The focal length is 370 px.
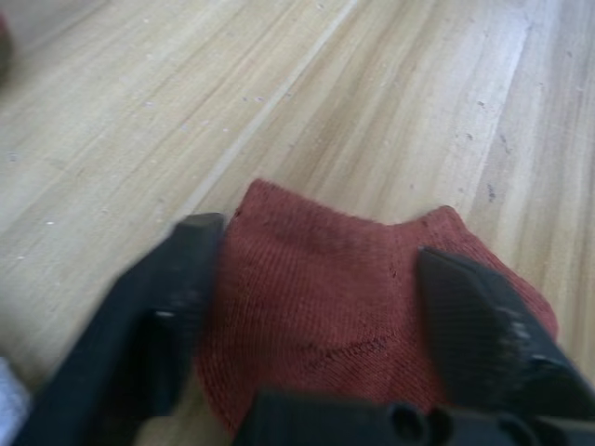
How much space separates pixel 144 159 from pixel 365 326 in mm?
87

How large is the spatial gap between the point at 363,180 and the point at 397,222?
1.9cm

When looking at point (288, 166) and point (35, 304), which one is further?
point (288, 166)

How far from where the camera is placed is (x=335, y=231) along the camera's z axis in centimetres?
10.7

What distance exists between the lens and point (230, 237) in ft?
0.331

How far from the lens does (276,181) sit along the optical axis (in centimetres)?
12.4

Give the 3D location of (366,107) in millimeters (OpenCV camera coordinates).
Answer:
(28, -46, 144)

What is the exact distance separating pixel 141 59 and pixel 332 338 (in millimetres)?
123

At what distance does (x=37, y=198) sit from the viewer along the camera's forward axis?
10.8 centimetres

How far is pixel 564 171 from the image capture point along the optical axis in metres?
0.140

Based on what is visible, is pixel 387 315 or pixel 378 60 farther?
pixel 378 60

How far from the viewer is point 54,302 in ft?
0.309

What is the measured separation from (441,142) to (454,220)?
37 millimetres

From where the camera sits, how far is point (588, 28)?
181mm

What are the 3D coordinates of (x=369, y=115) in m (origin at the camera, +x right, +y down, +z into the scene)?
(0.028, -0.042, 0.142)

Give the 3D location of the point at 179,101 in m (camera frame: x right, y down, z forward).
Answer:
(-0.043, -0.045, 0.133)

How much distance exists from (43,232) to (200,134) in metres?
0.057

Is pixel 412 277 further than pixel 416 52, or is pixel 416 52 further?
pixel 416 52

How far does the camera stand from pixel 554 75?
0.538ft

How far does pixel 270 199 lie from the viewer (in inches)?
4.33

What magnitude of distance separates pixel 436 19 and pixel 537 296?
13.7cm
